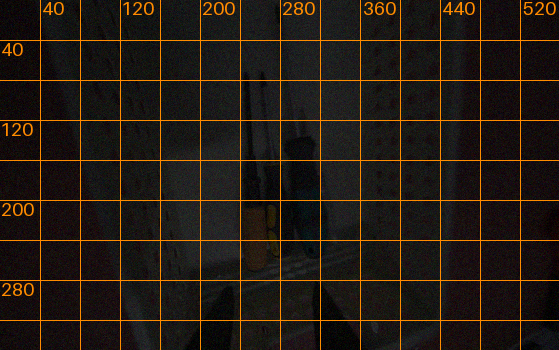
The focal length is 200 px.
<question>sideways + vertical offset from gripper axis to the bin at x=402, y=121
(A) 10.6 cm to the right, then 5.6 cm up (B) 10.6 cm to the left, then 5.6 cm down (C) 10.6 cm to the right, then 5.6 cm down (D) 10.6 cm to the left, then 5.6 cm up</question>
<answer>(A)</answer>
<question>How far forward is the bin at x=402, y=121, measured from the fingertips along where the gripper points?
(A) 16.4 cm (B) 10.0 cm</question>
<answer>(B)</answer>
